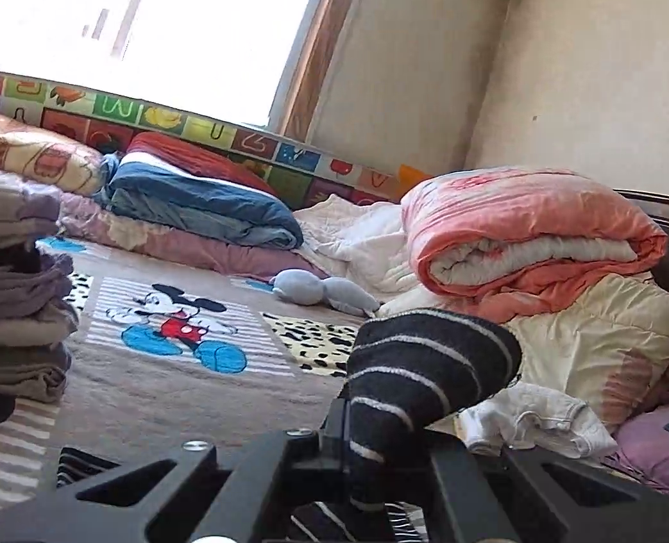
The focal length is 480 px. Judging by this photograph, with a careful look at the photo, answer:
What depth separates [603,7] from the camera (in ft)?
4.63

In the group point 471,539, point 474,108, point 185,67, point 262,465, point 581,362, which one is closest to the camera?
point 471,539

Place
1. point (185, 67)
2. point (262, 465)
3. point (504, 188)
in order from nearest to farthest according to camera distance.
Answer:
point (262, 465)
point (504, 188)
point (185, 67)

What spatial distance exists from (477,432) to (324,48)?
1.60 m

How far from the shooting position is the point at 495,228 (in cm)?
94.0

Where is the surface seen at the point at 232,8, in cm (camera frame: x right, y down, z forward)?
(-40.0, -101.7, 161.7)

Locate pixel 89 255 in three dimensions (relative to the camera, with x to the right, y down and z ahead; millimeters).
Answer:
(-543, -41, 963)

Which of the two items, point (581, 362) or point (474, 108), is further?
point (474, 108)

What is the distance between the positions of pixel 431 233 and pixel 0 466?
0.86 meters

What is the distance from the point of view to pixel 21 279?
409mm

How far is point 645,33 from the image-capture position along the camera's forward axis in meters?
1.23

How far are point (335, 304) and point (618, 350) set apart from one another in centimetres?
64.4

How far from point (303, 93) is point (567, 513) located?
181.7cm

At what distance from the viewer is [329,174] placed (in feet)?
5.90

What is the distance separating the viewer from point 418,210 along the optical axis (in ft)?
3.85

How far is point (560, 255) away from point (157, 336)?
0.79 meters

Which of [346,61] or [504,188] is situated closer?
[504,188]

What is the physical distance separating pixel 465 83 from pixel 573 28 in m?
0.56

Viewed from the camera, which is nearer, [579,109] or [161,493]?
[161,493]

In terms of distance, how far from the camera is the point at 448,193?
111.4 centimetres

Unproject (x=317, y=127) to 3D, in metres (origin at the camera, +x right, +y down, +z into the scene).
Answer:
(-0.067, -0.553, 1.778)

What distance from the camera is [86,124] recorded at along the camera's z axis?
142.3cm

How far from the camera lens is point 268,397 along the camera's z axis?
576 mm
